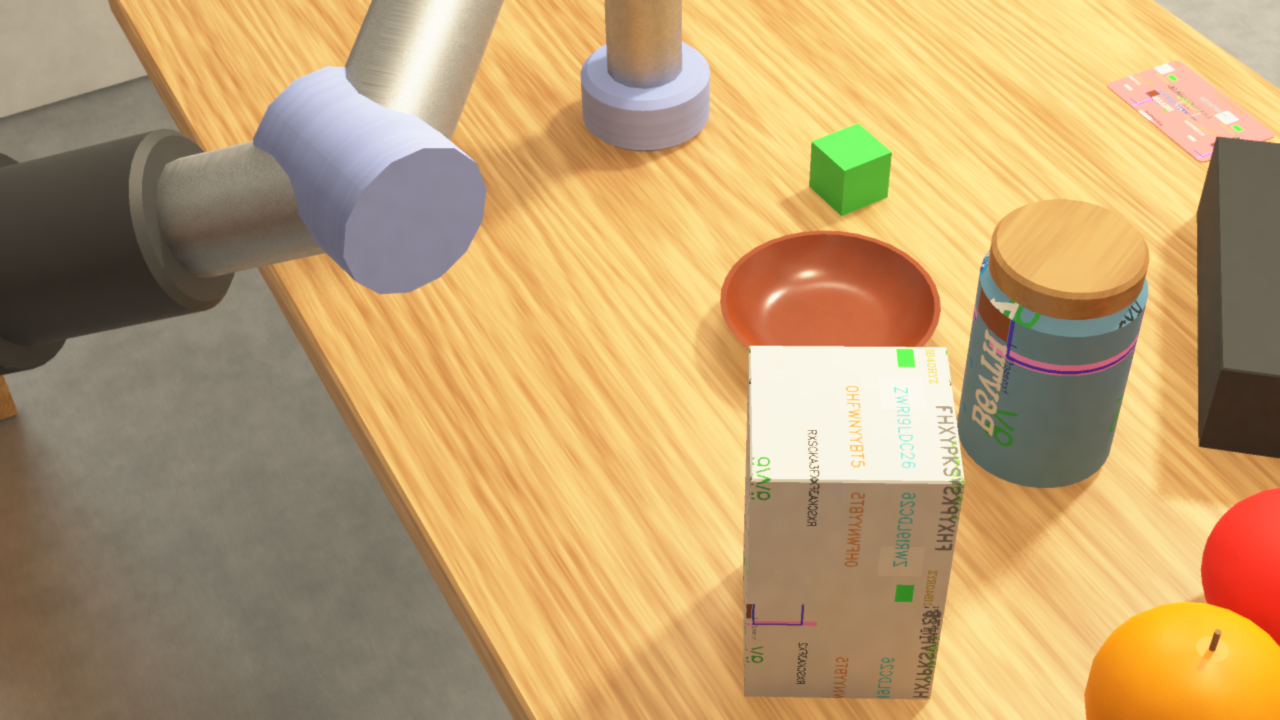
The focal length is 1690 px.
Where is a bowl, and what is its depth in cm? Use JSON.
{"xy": [829, 294], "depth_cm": 86.2}
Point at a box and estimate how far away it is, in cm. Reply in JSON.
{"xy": [848, 520], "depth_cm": 61.3}
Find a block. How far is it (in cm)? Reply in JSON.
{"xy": [850, 169], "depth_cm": 89.4}
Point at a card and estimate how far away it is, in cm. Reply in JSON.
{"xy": [1187, 108], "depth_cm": 97.6}
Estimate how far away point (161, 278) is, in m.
0.579
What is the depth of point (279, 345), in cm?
224.2
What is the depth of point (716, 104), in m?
0.991
